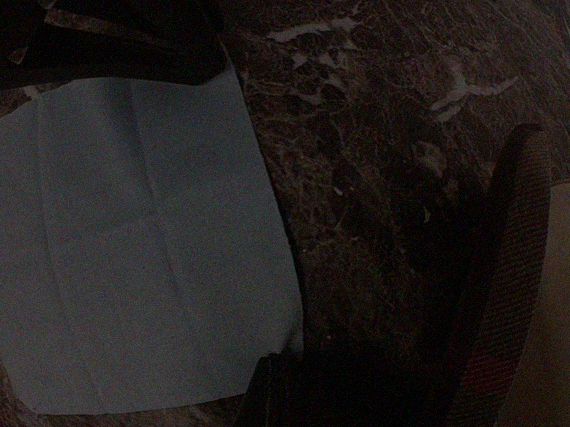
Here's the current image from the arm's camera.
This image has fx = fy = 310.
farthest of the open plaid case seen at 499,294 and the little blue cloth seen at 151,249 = little blue cloth
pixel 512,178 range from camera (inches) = 2.3
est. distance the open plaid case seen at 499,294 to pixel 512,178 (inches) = 1.1
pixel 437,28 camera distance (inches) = 4.4
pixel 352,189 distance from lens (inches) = 4.1
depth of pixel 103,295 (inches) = 3.7
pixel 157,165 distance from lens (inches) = 4.0
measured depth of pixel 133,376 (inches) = 3.7
